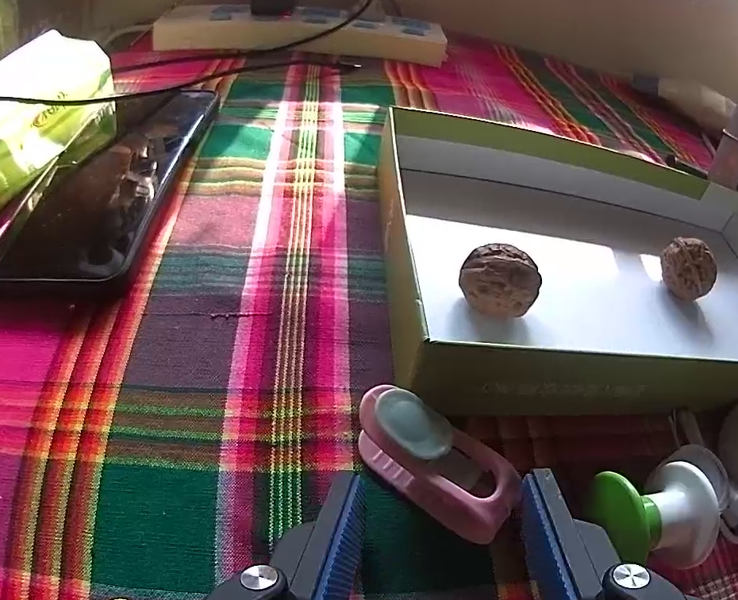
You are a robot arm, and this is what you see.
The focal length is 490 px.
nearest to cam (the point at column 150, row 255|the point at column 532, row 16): the point at column 150, row 255
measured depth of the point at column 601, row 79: 49.6 centimeters
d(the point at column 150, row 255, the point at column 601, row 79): 53.6 centimeters
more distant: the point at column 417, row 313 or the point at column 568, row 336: the point at column 568, row 336
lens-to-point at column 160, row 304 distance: 16.7 centimeters
